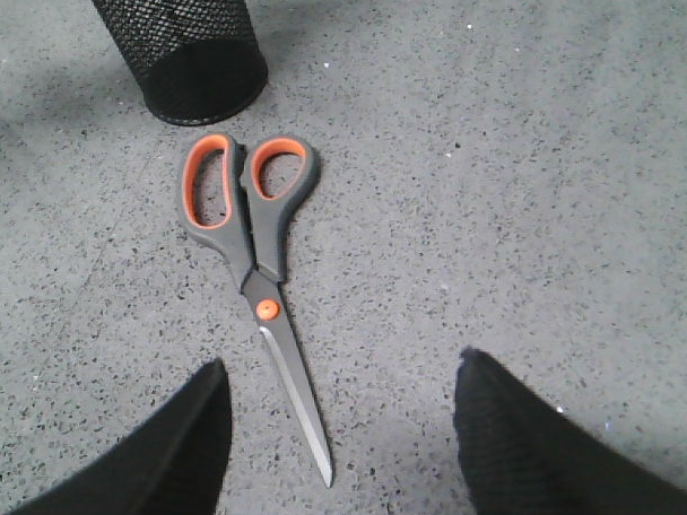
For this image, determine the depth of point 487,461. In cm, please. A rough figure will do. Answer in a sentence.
The depth of point 487,461 is 10cm.
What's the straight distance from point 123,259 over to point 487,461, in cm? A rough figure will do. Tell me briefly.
Straight-line distance, point 123,259 to point 487,461: 25cm.
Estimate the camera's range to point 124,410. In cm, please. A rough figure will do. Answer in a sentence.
By my estimate, point 124,410 is 25cm from the camera.
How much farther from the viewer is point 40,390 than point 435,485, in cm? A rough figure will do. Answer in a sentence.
Subtracting the depth of point 435,485 from that of point 40,390 gives 5cm.
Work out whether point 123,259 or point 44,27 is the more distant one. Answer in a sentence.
Checking point 123,259 against point 44,27, the farther from the camera turns out to be point 44,27.
